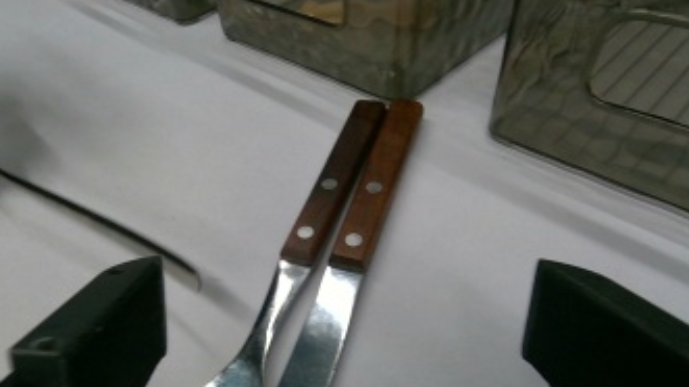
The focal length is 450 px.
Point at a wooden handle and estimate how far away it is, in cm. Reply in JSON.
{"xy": [311, 231], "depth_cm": 16.5}
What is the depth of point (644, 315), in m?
0.071
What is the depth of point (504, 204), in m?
0.175
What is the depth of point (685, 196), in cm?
15.8
